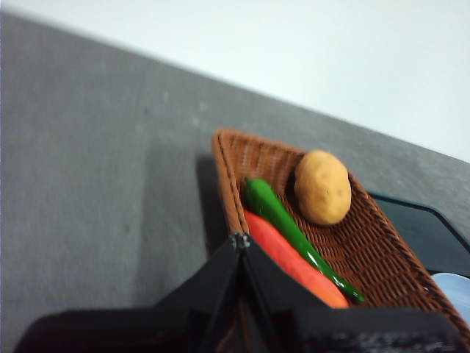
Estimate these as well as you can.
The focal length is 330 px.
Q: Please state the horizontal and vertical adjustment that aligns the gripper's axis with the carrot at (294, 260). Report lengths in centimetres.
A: right by 4.4 centimetres, down by 9.3 centimetres
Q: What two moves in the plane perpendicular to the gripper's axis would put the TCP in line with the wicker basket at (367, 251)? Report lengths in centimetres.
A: right by 13.4 centimetres, down by 12.8 centimetres
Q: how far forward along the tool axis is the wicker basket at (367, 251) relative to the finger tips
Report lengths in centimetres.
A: 20.2 centimetres
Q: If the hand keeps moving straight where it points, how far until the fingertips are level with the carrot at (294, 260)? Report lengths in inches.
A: 5.3 inches
